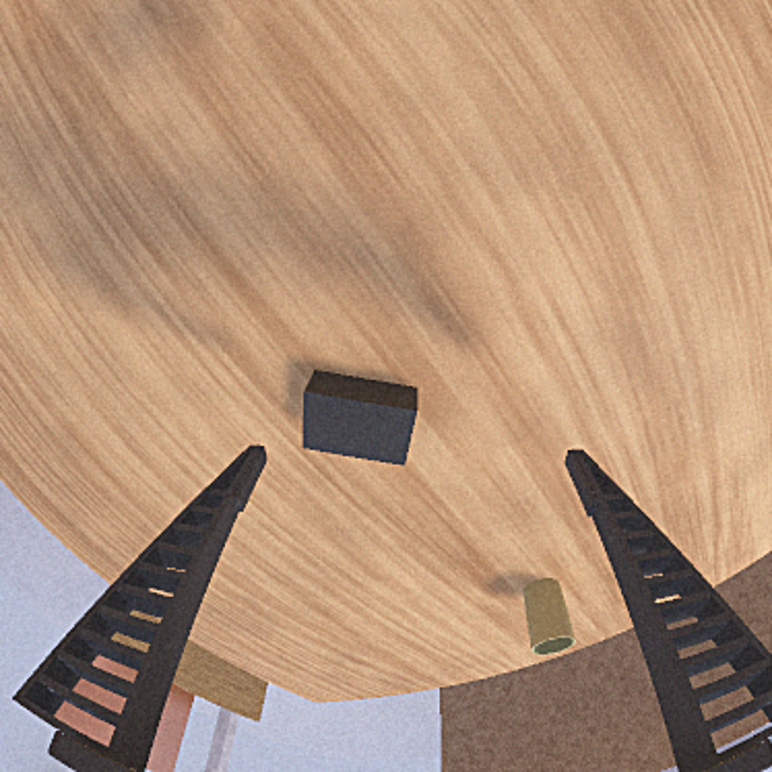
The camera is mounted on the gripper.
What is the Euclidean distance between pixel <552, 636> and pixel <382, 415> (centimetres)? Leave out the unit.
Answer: 18.6
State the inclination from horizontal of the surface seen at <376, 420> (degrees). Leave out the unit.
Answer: 0
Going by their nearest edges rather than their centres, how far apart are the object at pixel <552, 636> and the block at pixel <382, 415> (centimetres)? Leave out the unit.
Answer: 15.6
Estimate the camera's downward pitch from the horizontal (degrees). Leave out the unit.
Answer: 60
